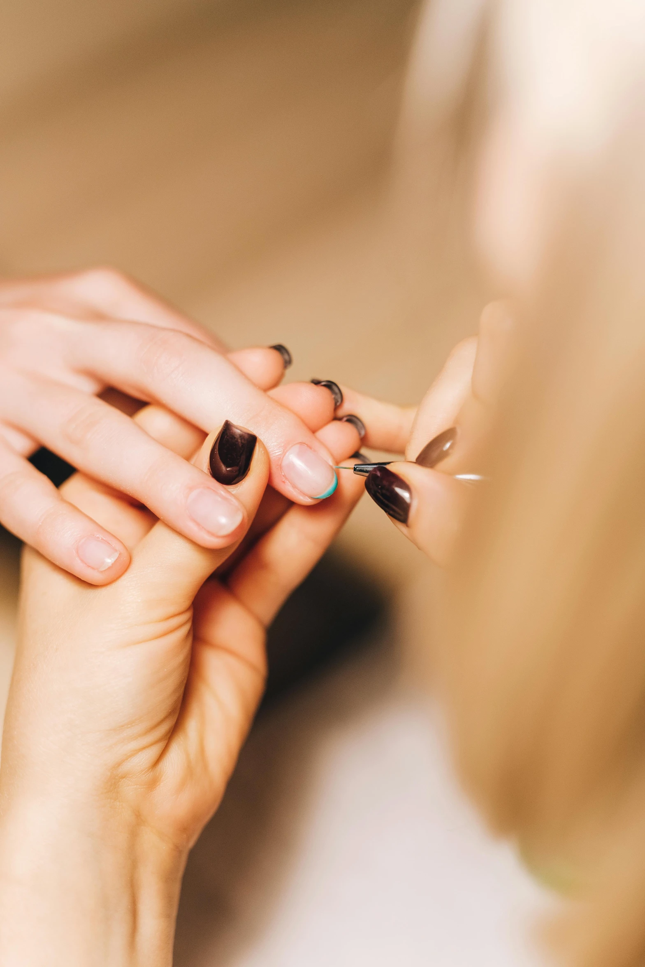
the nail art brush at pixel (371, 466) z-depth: 23.4 cm.
